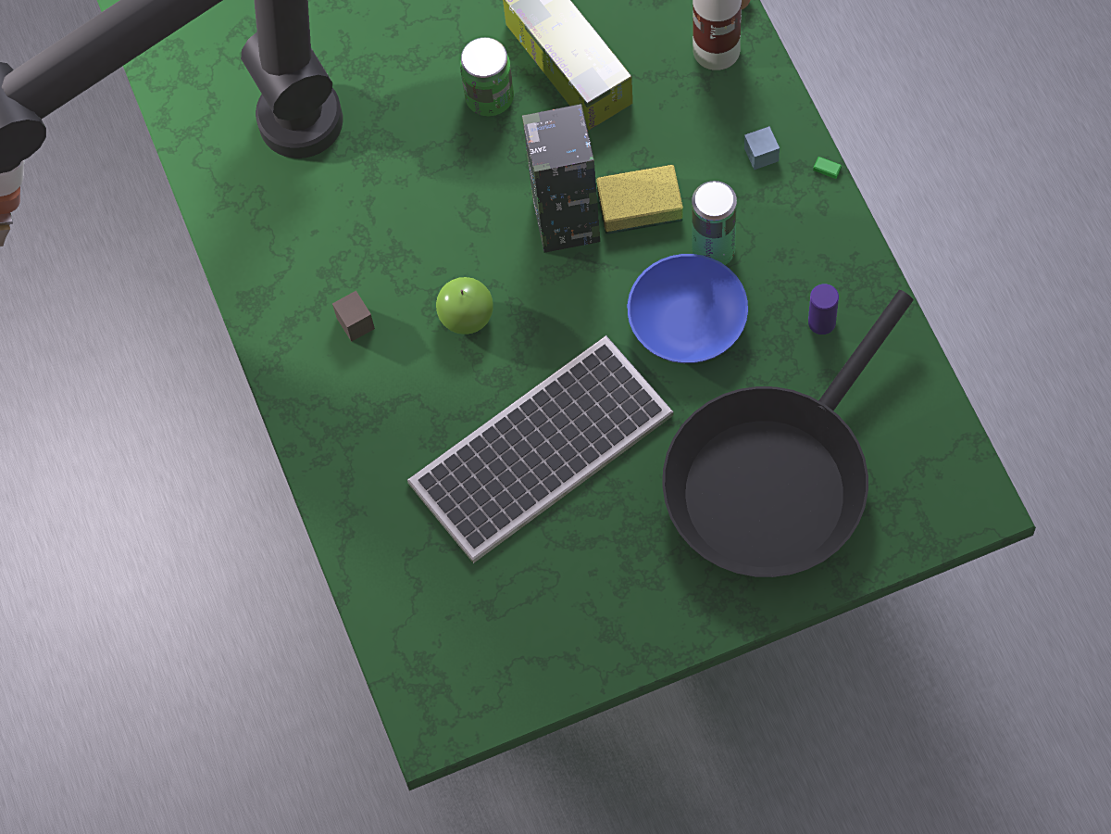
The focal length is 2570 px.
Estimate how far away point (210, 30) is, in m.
3.33
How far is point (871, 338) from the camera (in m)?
3.04
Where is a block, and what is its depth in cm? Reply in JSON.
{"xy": [761, 147], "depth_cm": 318.5}
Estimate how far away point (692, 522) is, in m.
3.02
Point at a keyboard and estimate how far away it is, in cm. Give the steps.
Location: (540, 448)
Edges: (440, 521), (639, 374)
Size in the image = sqrt((639 - 440)^2 + (521 - 374)^2) = 247 px
Physical size: about 30.0 cm
Depth = focal length * physical size / size in the image = 2570 * 30.0 / 247 = 312.1 cm
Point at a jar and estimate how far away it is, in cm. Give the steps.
Location: (486, 77)
Edges: (480, 38), (493, 115)
Size in the image = sqrt((493 - 480)^2 + (115 - 38)^2) = 78 px
Physical size: about 10.2 cm
Depth = focal length * physical size / size in the image = 2570 * 10.2 / 78 = 336.1 cm
